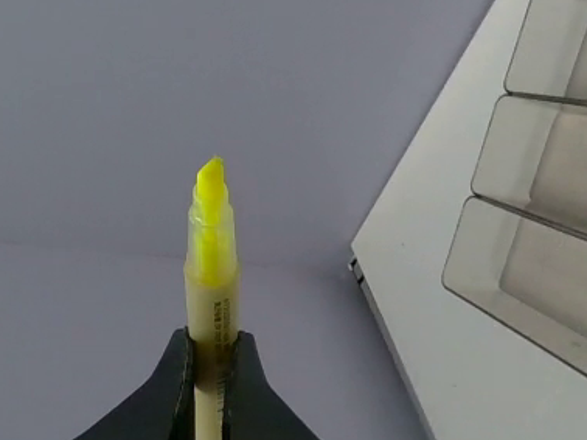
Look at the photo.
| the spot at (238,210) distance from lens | 0.694 meters |
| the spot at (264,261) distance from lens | 0.760 meters |
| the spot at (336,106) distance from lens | 0.632 meters |
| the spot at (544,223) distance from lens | 0.480 meters |
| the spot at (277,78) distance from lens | 0.592 meters |
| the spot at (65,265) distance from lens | 0.646 meters |
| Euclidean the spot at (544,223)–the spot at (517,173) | 0.053 meters |
